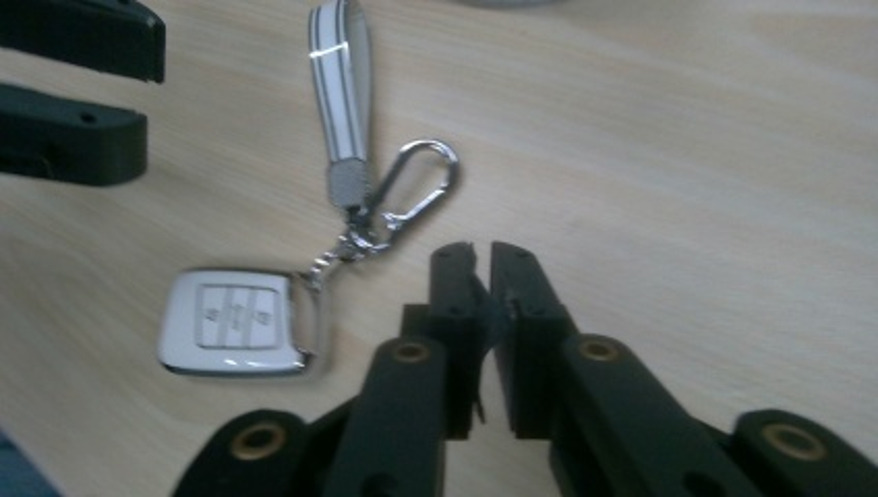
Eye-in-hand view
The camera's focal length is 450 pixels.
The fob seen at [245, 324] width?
around 35 mm

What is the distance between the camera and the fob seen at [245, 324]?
around 153 mm

